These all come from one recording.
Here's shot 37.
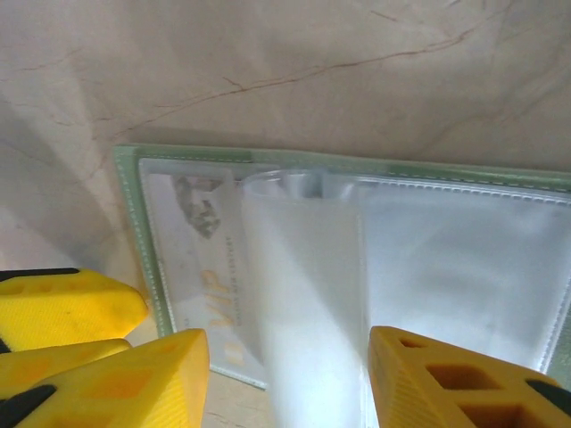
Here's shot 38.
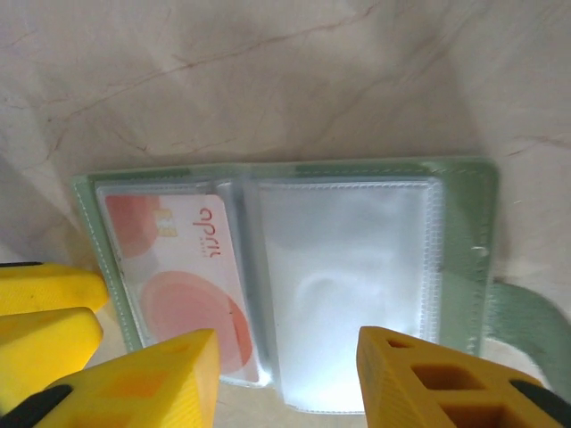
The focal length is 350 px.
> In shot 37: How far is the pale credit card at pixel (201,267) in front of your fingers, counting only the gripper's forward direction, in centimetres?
4.3 centimeters
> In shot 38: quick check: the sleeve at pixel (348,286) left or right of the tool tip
right
